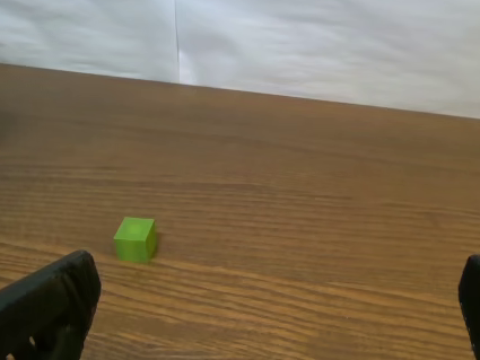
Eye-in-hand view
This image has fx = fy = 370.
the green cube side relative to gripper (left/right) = Left.
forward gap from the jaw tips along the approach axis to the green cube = 16.4 cm.
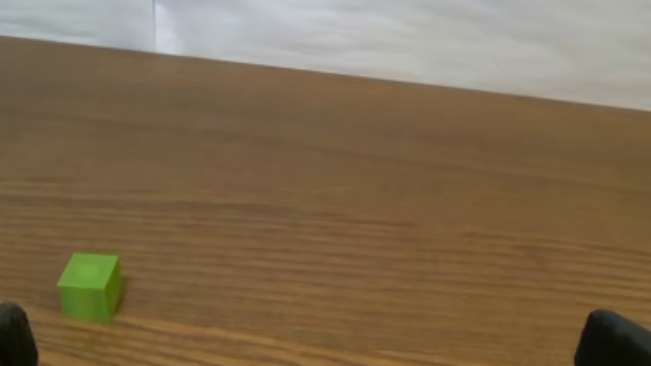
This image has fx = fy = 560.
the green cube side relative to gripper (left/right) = Left.
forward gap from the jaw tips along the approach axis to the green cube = 16.4 cm.
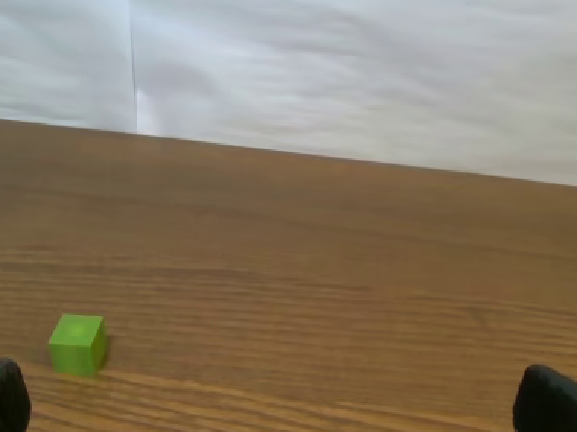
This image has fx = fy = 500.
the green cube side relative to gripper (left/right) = Left.
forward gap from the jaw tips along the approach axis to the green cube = 16.3 cm.
